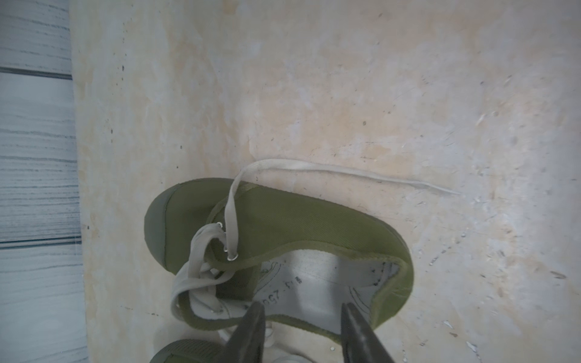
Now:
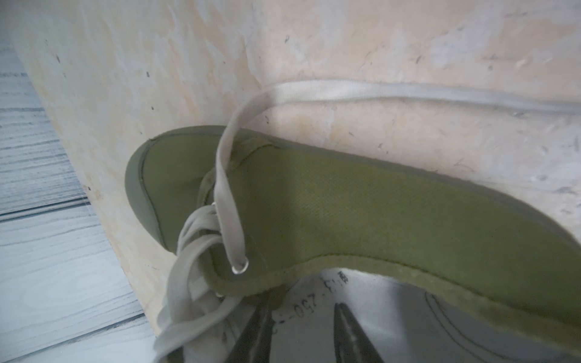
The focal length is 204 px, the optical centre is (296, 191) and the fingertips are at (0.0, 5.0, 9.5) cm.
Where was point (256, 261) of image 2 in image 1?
[243, 253]
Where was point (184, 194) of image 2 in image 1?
[190, 221]
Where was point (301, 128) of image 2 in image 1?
[277, 184]
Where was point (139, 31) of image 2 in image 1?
[183, 124]
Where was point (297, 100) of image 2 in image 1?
[275, 168]
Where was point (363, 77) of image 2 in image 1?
[310, 160]
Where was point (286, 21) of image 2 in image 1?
[272, 131]
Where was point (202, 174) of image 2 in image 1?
[214, 203]
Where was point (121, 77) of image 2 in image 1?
[159, 147]
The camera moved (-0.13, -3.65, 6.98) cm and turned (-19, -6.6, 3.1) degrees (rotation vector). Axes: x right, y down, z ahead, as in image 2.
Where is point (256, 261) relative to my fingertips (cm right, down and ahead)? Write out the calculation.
Same point in image 1: (243, 253)
Lens distortion: small
Without the rotation = (243, 253) rotated by (19, 6.6, -3.1) degrees = (271, 185)
Shift in y = 185 - 261 = -76 px
Pixels from centre = 185 - 191 = -6 px
Depth = (focal length * move down - pixels from centre * move ahead) / shift = (204 * (-3.65) - (-6) * 6.98) / (-76) = (-744.6 - (-41.88)) / (-76) = -702.72 / (-76) = 9.2 cm
Right of the camera ≈ -1.8 cm
Down from the camera ≈ 3.0 cm
From the fingertips = (right, down, depth) - fingertips = (-1.8, 3.0, 9.2) - (0.0, 5.0, 9.5) = (-1.8, -2.0, -0.3) cm
Between the fingers? no
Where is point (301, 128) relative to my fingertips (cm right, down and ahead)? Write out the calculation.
Same point in image 1: (277, 184)
Lens distortion: small, but non-square pixels can throw off triangulation
Depth ≈ 11.8 cm
Right of the camera = (x - centre x) * depth / focal length = (301 - 296) * 11.8 / 204 = 0.3 cm
Down from the camera = (y - centre y) * depth / focal length = (128 - 191) * 11.8 / 204 = -3.6 cm
From the fingertips = (right, down, depth) - fingertips = (0.3, -3.6, 11.8) - (0.0, 5.0, 9.5) = (0.3, -8.6, 2.3) cm
Between the fingers? no
